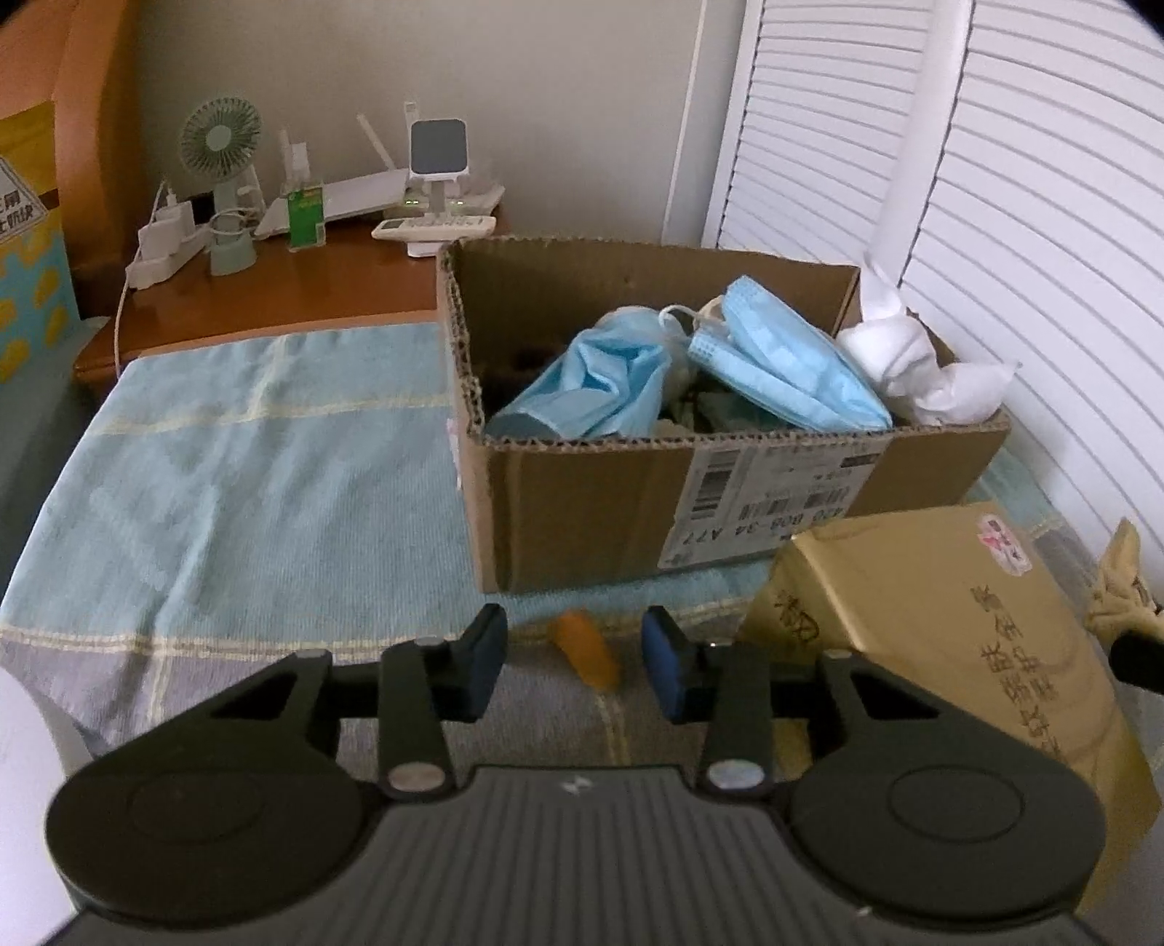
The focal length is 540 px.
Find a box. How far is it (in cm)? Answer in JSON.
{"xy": [612, 510], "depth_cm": 15.1}
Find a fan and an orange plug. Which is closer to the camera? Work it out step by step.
Fan: pixel (220, 136), depth ~ 40.0 cm
Orange plug: pixel (575, 635), depth ~ 16.1 cm
Comparison: 16.1 < 40.0
Answer: orange plug
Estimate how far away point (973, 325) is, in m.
0.314
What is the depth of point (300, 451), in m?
0.216
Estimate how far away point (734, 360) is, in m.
0.193
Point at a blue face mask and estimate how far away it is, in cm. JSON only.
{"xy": [770, 356], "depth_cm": 19.0}
